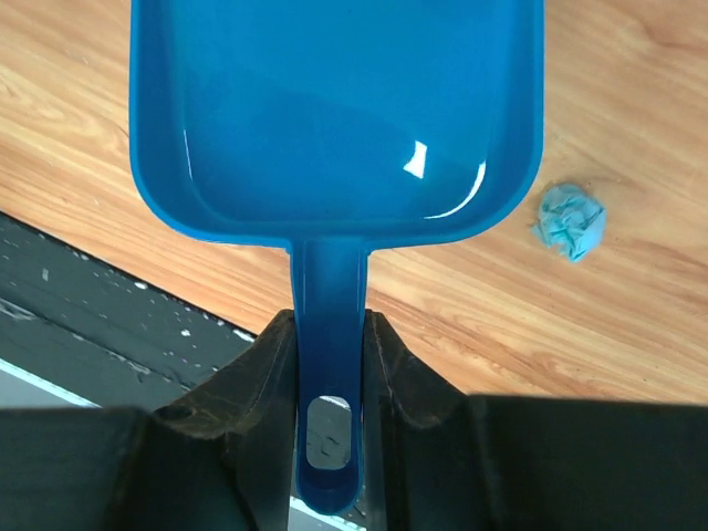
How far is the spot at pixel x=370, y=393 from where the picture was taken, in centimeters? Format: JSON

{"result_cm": 10.8}

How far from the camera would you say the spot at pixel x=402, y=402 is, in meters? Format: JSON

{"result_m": 0.079}

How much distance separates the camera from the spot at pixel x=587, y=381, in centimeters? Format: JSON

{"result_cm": 30.2}

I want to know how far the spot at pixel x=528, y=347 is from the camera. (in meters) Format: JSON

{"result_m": 0.298}

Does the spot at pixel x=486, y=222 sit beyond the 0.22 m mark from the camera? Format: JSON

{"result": false}

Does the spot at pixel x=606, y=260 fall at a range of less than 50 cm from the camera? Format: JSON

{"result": true}

